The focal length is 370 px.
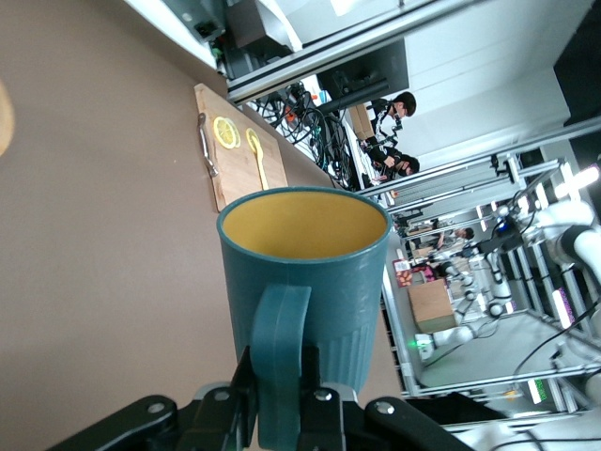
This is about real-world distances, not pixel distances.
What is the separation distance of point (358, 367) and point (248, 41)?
74.1 centimetres

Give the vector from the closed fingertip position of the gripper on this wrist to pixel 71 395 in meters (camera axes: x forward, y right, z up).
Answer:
(0.138, -0.184, -0.076)

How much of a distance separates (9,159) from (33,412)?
0.679ft

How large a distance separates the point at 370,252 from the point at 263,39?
2.414ft

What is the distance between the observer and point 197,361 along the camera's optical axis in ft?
1.500

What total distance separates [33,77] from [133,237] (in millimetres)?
183

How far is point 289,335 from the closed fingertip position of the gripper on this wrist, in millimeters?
55

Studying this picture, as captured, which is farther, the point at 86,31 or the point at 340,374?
the point at 86,31

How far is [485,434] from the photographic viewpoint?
39.22 inches

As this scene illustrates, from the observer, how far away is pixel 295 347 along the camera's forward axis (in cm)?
11.7

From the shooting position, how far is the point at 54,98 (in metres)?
0.368

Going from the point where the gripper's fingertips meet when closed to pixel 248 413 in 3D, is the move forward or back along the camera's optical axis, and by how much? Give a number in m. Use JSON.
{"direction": "back", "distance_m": 0.035}

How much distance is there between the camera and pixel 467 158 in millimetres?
1685

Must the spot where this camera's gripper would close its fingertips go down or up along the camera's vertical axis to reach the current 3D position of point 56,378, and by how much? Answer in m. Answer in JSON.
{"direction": "down", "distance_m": 0.059}

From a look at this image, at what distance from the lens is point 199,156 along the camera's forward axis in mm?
598

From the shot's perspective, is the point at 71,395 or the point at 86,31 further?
the point at 86,31

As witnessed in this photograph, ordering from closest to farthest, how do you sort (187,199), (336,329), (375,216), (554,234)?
(336,329), (375,216), (187,199), (554,234)

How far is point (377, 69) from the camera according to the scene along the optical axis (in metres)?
1.283

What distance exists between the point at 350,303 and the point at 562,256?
103.8cm

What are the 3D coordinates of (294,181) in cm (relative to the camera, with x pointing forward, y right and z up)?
(101.9, -2.5, 13.3)

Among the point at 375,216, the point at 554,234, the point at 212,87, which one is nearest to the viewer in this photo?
the point at 375,216

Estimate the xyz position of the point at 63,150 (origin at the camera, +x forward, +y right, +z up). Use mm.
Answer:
(360, -240, 79)

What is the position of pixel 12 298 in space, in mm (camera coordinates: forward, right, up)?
(282, -227, -54)

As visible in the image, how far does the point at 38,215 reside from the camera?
319mm

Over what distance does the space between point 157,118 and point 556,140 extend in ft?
5.593

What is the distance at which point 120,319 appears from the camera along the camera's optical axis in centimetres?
36.8

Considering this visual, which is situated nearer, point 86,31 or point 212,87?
point 86,31
